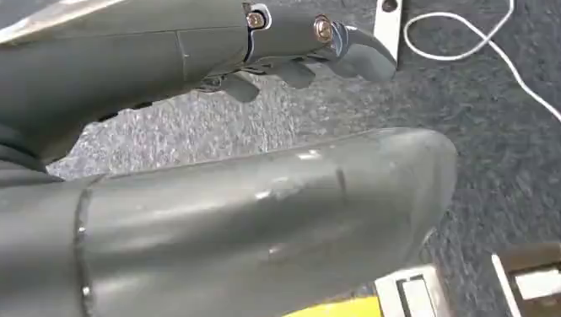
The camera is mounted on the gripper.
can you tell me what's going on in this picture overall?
dark grey robot fingers reach in from the left over a speckled grey surface that looks like carpet. a thin white cord curls across the upper right, and a few partly visible items, including something bright yellow, sit along the bottom edge.
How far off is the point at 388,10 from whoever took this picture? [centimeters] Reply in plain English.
Relative to the camera, the point at 388,10 sits at a depth of 86.4 centimeters.
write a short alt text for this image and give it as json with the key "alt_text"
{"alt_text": "close-up of dark grey robot fingers above a speckled grey surface with a white cord nearby"}
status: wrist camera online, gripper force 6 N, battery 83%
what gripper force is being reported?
the gripper force is reported as 6 N.
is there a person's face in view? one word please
no
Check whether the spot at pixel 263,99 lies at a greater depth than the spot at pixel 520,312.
yes
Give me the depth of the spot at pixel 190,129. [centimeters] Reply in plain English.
From the viewpoint of this photo, the spot at pixel 190,129 is 90.9 centimeters away.
